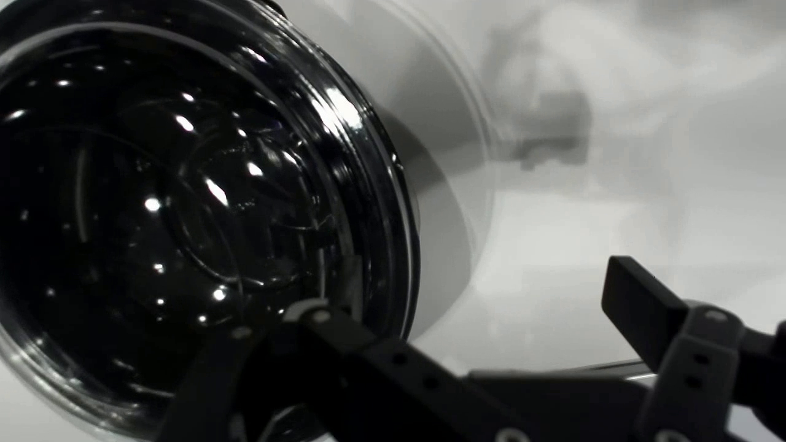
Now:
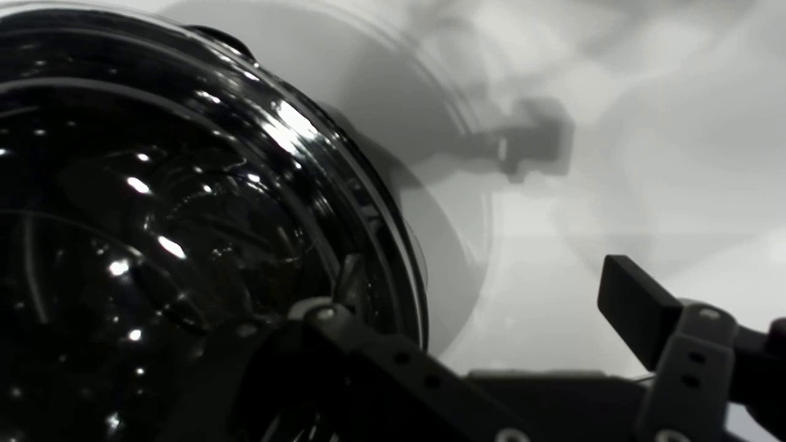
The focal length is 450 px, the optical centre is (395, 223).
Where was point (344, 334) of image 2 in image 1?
on the gripper
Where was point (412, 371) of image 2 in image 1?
on the gripper
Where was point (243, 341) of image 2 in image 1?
on the gripper
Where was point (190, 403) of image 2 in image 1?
on the gripper
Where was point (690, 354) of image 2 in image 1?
on the gripper
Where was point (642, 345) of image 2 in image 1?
on the gripper
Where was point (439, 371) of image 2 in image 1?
on the gripper
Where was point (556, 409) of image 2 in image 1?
on the gripper
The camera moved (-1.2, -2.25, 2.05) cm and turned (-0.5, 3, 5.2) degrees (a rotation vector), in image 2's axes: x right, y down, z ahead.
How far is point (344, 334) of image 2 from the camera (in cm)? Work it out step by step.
Match in image 1: it moves with the camera, so can't triangulate
Depth by eye ~ 10.7 cm
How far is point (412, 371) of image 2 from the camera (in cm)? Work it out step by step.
Match in image 1: it moves with the camera, so can't triangulate
Depth by eye ~ 8.8 cm
